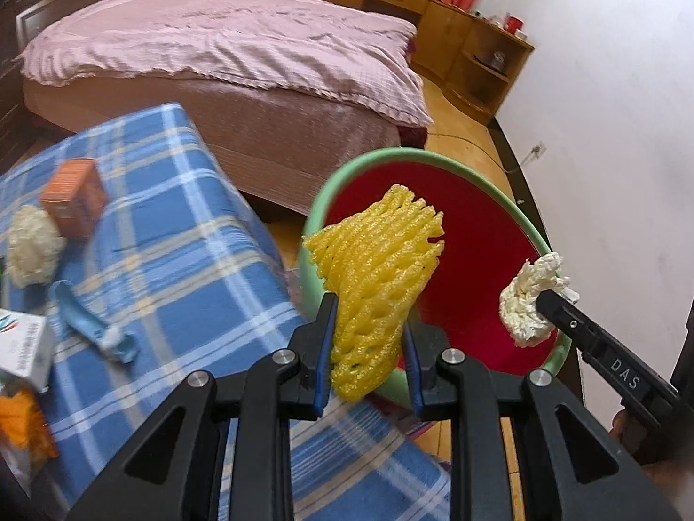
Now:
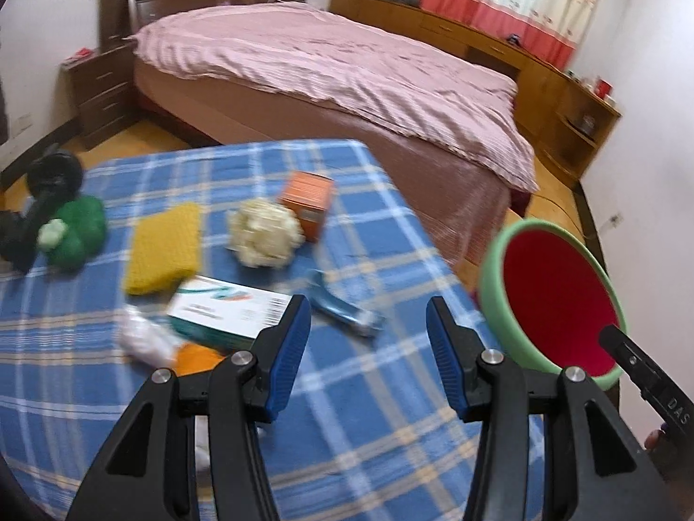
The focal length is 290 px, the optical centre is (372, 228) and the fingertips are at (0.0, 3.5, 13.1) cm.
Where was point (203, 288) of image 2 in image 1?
out of view
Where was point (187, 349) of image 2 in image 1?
out of view
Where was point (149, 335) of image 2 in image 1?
out of view
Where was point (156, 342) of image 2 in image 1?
out of view
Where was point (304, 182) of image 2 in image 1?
[66, 172]
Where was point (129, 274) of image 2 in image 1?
out of view
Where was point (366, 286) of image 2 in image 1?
[127, 289]
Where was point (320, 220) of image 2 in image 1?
[80, 214]
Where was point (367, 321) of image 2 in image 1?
[109, 342]
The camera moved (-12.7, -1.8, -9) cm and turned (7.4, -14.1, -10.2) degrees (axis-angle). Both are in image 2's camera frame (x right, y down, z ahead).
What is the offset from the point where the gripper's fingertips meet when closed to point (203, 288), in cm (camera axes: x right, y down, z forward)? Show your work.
Same point in image 1: out of view, so can't triangulate
Depth ≈ 19.2 cm
Right of the camera ≈ -13.0 cm
Down from the camera ≈ 4.6 cm
From the fingertips = (right, down, depth) − fingertips = (-13.0, 4.6, 19.2) − (0.0, 3.5, 13.1) = (-13.0, 1.1, 6.1) cm
If I closed now, would that point be between the fingertips? no
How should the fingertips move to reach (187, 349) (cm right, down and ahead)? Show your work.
Same point in image 1: out of view, so can't triangulate
Depth ≈ 13.0 cm
Right of the camera ≈ -10.6 cm
Down from the camera ≈ 6.9 cm
From the fingertips = (right, down, depth) − fingertips = (-10.6, 6.9, 13.0) − (0.0, 3.5, 13.1) = (-10.6, 3.4, -0.1) cm
If I closed now, would that point be between the fingertips? no
